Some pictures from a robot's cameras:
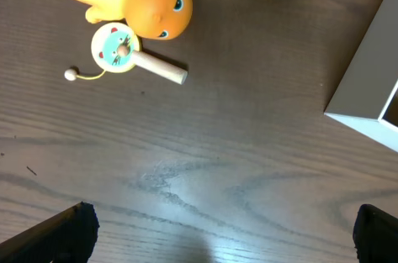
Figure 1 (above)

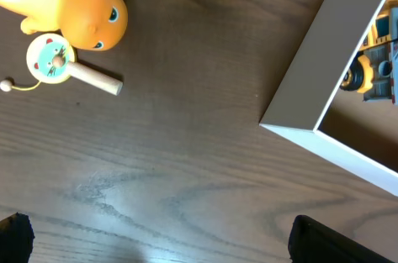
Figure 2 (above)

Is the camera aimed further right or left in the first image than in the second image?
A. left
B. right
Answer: A
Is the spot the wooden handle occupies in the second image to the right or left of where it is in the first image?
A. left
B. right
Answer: A
